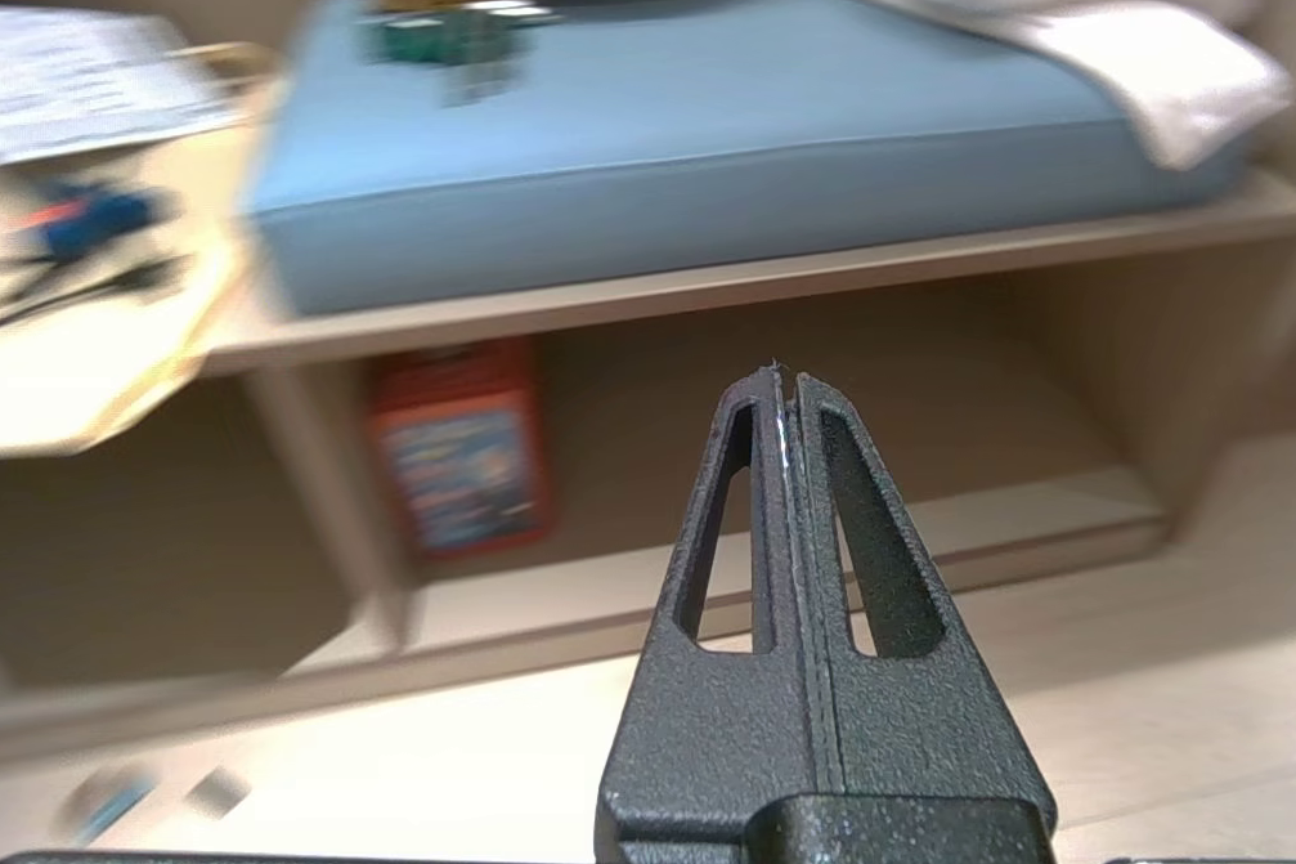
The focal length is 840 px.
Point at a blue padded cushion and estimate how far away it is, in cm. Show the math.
Location: (739, 121)
Edges: (262, 163), (1061, 65)
Size in pixels = √((1061 − 262)² + (163 − 65)²) = 805 px
True size ≈ 55.6 cm
Distance = focal length × true size ÷ size in pixels = 840 × 55.6 ÷ 805 = 58.0 cm
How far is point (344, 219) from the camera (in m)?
0.51
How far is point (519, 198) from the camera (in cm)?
53.1
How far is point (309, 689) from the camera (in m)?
0.77
